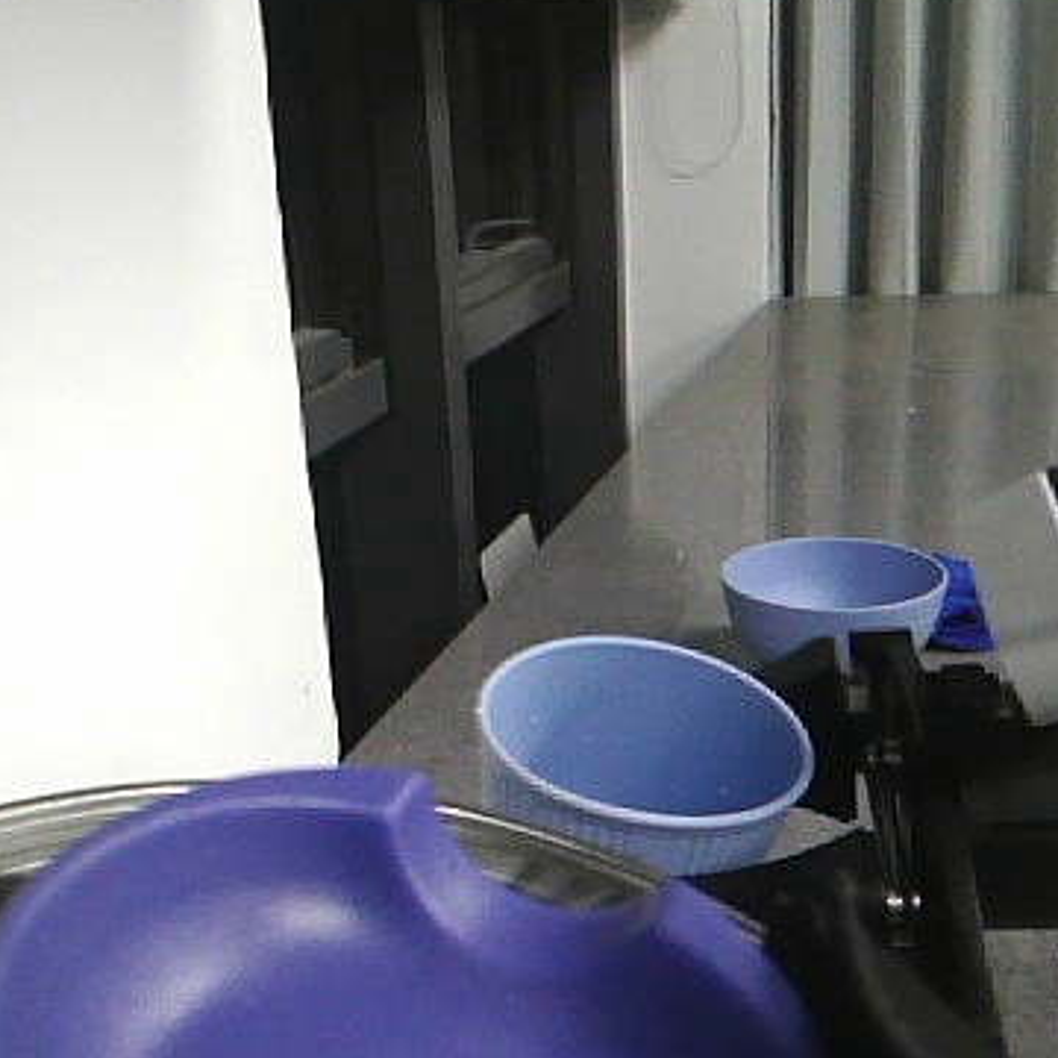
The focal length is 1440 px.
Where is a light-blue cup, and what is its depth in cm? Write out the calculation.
Position in the image: (636, 747)
Edges: (480, 690), (796, 803)
Span in the image = √((796 − 480)² + (803 − 690)²) = 336 px
Actual span ≈ 9.4 cm
Distance from the camera = focal length × actual span / span in the image = 1440 × 9.4 / 336 = 40.3 cm
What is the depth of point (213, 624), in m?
0.771
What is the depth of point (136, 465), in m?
0.693
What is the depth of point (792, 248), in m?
2.591
